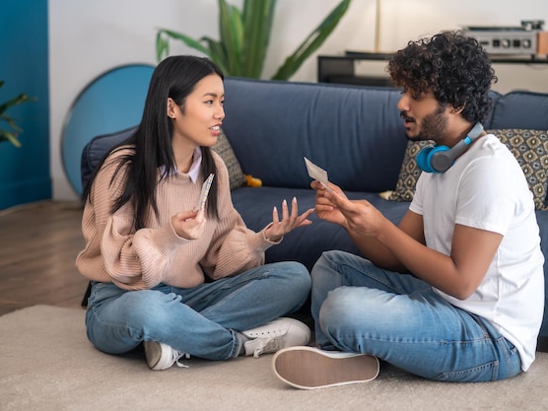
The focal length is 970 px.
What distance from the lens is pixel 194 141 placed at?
2.69 meters

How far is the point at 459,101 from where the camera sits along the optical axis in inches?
90.8

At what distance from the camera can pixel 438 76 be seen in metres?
2.29

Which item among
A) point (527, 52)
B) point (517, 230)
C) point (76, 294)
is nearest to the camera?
point (517, 230)

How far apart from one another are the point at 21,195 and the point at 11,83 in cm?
64

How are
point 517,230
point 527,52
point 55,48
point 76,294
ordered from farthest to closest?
1. point 55,48
2. point 527,52
3. point 76,294
4. point 517,230

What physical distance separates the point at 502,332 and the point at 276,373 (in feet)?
1.83

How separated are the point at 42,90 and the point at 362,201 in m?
3.75

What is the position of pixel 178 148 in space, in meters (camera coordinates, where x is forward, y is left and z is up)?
(2.71, 0.27, 0.16)

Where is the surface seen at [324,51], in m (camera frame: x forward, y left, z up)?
(5.15, -0.27, 0.82)

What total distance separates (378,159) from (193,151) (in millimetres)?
1034

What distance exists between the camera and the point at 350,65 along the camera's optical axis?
192 inches

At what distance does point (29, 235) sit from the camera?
4719mm

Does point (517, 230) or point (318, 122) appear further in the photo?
point (318, 122)

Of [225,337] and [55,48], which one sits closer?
[225,337]

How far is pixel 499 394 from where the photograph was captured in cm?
235

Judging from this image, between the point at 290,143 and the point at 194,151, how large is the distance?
39.0 inches

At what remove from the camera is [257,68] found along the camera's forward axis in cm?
493

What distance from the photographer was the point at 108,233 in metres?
2.56

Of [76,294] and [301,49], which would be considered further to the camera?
[301,49]

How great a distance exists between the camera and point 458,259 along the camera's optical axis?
2227 mm

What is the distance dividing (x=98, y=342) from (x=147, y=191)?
17.5 inches

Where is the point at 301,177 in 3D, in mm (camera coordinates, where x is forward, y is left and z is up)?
(3696, -104, 105)
